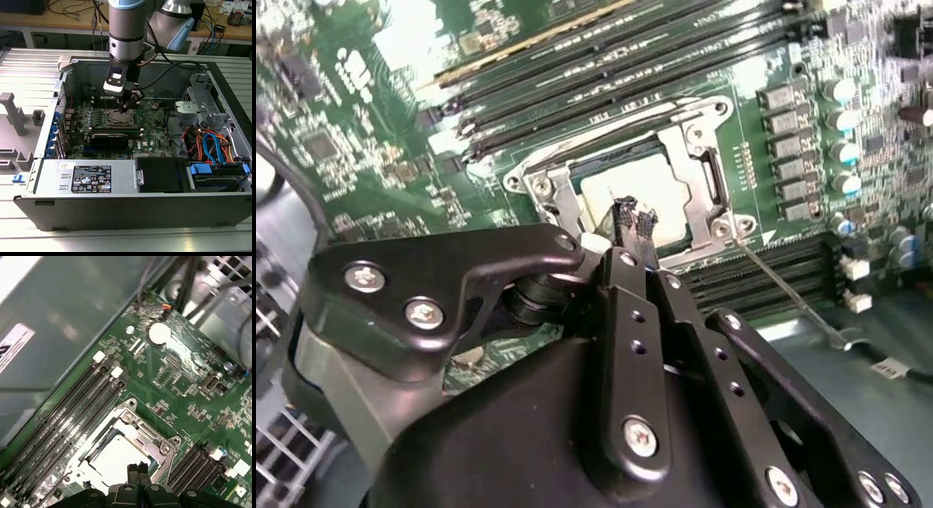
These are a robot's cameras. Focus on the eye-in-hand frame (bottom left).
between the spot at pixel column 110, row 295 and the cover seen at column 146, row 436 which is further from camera the cover seen at column 146, row 436
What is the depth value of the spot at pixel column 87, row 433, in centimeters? 19.4 centimeters
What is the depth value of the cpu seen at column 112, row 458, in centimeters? 18.8 centimeters
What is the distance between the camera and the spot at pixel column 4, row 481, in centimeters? 18.1 centimeters
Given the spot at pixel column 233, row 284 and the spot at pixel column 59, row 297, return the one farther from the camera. the spot at pixel column 233, row 284
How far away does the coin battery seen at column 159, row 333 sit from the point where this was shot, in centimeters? 19.5 centimeters
